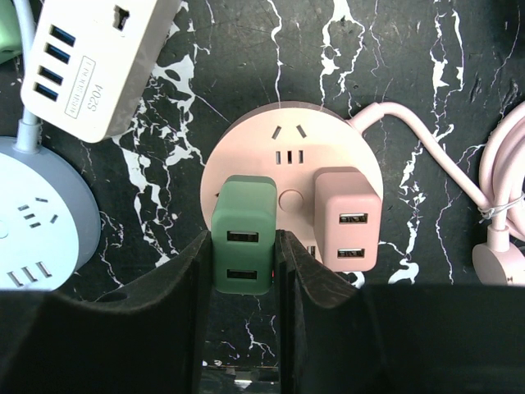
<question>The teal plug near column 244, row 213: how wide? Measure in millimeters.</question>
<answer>Just about 25 mm.</answer>
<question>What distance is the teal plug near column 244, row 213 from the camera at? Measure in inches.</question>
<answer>I'd say 5.0 in.</answer>
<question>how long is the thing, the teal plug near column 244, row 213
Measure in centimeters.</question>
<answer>Looks like 5.5 cm.</answer>
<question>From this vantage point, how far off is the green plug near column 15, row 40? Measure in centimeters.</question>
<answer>I'd estimate 17.2 cm.</answer>
